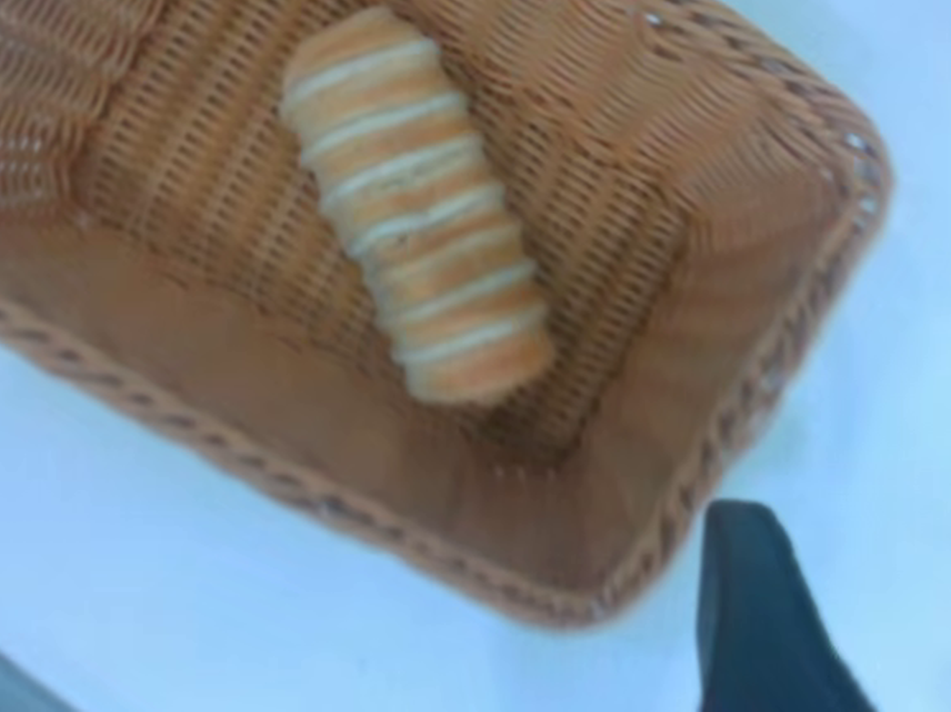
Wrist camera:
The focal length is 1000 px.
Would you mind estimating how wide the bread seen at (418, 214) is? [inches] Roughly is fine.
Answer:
2 in, roughly.
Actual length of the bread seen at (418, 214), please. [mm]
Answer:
Approximately 144 mm.
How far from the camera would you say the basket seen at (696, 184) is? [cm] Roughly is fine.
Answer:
About 38 cm.
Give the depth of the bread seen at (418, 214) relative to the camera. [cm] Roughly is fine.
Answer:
It's roughly 35 cm from the lens.
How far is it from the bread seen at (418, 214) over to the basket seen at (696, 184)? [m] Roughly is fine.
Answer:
They're about 0.11 m apart.
